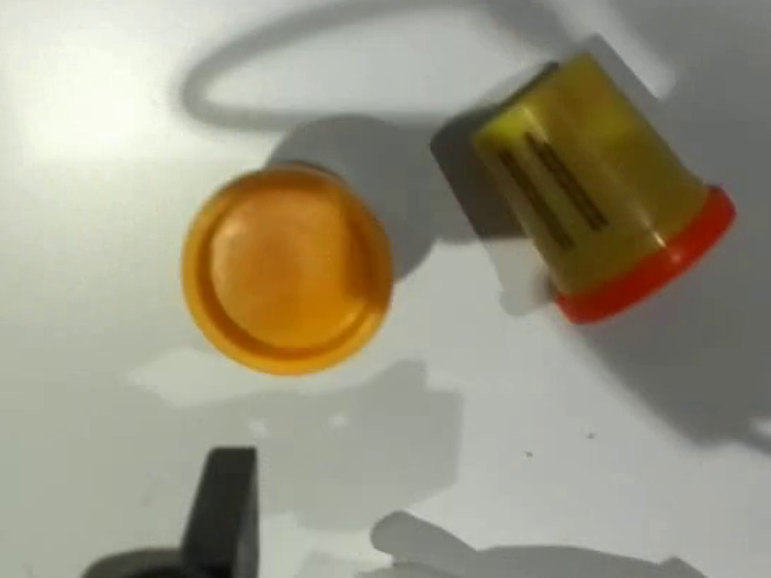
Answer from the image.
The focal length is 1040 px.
[request] If you read the photo like a line of Hebrew text, does the red-lidded tub at (602,193) come after or before the middle?
[1] before [2] after
[reply] [1] before
[request] Does a leftward nudge carry the red-lidded tub at (602,193) toward the centre or away from the centre of the image?
[1] away from the centre [2] toward the centre
[reply] [2] toward the centre
